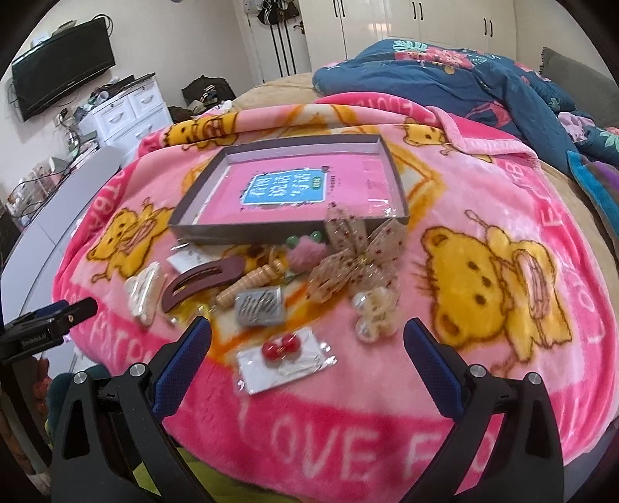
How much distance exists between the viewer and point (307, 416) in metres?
0.16

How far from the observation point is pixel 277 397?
170mm

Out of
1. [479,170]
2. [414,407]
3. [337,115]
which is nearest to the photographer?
[414,407]

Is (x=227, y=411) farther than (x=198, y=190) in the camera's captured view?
No

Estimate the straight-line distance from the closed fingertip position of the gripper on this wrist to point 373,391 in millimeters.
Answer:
95

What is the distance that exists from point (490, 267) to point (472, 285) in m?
0.04

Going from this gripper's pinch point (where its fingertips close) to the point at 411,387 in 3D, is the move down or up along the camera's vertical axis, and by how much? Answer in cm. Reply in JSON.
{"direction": "down", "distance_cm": 7.1}

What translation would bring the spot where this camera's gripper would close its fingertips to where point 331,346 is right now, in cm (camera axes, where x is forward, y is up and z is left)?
(6.4, -4.3, -1.9)

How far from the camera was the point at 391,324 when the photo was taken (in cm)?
18.6

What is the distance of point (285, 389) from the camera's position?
0.17 metres

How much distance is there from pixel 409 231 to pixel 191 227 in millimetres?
270

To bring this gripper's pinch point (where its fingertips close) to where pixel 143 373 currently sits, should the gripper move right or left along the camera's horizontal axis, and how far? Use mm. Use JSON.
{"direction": "left", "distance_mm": 57}

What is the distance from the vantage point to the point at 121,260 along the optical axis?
29.3 cm

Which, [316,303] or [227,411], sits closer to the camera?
[227,411]

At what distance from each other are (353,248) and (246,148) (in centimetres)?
32.3

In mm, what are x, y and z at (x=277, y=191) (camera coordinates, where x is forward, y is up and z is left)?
(346, 95, 45)

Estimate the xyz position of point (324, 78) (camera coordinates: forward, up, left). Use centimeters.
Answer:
(68.0, 62.9, -5.8)

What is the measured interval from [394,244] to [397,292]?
0.04 metres

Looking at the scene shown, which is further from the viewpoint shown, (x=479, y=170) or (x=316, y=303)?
(x=479, y=170)

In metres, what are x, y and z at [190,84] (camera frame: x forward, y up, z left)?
(1.633, 1.620, 1.120)

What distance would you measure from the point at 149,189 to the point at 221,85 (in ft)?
6.59

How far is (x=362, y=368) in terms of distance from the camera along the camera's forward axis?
0.576ft

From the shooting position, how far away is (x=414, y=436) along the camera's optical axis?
0.431ft

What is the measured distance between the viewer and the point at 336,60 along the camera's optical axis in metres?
1.90

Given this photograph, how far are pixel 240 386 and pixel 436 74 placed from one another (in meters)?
0.71

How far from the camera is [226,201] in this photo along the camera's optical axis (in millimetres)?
354

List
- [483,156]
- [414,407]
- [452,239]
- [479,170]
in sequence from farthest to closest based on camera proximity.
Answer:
[483,156], [479,170], [452,239], [414,407]
